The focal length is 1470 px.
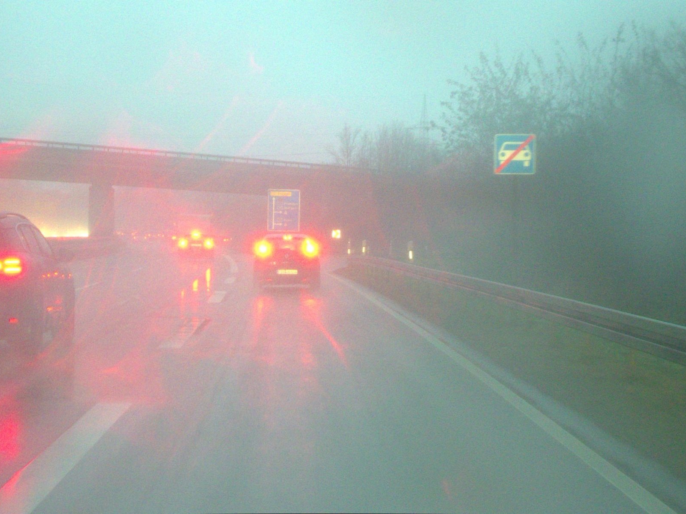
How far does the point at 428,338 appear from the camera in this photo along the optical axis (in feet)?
72.0

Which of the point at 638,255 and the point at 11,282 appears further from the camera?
the point at 638,255

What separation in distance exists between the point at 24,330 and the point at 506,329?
29.1ft

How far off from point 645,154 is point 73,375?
10.0 m

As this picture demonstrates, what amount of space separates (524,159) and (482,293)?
208cm

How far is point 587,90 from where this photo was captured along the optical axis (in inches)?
854

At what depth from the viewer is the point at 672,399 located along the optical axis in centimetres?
1262

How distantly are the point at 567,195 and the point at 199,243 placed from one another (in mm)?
49091

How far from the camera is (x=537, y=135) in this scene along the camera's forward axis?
21857 millimetres

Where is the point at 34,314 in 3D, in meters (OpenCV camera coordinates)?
(-3.17, 0.59, 15.09)

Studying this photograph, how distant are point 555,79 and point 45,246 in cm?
943

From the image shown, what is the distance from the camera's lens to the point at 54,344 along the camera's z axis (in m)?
15.1

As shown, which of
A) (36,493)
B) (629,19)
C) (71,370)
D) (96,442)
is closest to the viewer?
(36,493)

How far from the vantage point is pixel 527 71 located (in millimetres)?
21748

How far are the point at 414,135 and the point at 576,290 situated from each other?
3.33 m

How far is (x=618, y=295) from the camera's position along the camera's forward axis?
21.6 m

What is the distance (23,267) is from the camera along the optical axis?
15.0 m

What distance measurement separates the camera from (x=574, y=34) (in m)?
21.6

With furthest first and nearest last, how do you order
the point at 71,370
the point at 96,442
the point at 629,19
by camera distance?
the point at 629,19
the point at 71,370
the point at 96,442

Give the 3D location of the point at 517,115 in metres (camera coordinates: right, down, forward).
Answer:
(2.58, -2.08, 21.85)

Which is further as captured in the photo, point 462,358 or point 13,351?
point 462,358

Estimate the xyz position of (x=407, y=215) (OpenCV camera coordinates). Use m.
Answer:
(0.97, -0.62, 22.01)

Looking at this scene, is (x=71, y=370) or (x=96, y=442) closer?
(x=96, y=442)
